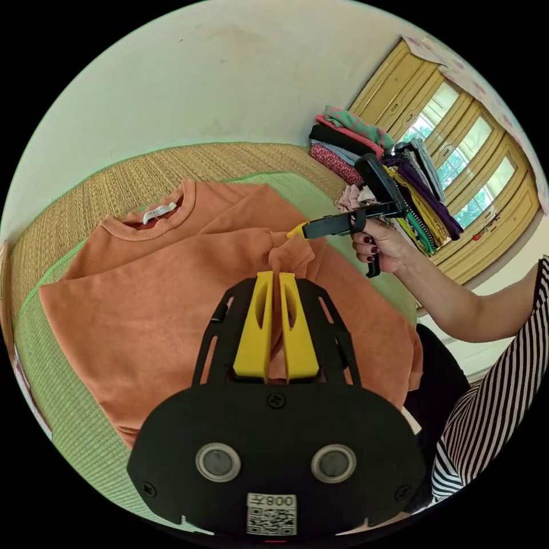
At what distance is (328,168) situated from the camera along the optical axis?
43.98 inches

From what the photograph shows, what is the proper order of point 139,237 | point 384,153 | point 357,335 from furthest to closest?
point 384,153
point 357,335
point 139,237

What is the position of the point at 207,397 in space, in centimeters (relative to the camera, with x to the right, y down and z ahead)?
(-2.6, 4.4, 4.7)

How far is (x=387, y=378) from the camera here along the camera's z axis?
0.354 m

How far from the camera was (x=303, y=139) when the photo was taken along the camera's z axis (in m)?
1.145

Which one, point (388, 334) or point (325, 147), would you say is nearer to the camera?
point (388, 334)

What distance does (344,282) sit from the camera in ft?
1.518

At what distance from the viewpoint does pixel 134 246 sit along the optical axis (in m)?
0.276

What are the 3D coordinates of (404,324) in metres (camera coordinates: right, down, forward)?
(0.488, 0.167, 0.482)

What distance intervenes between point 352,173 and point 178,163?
1.211 metres

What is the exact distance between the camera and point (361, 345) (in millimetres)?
384

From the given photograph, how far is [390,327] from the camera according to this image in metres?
0.453

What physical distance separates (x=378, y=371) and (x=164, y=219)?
69.8cm

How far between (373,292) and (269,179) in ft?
2.065

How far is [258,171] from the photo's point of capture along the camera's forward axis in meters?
0.659

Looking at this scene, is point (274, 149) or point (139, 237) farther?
point (274, 149)

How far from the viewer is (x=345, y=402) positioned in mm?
45

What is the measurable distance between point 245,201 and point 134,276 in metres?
0.359

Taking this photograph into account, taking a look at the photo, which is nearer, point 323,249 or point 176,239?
point 176,239

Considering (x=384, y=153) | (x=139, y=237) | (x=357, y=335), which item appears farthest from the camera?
(x=384, y=153)

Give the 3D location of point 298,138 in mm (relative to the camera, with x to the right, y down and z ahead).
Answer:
(205, -1275, 1110)

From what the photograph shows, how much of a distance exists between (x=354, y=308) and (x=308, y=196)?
54.6 centimetres

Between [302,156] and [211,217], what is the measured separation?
3.687 feet
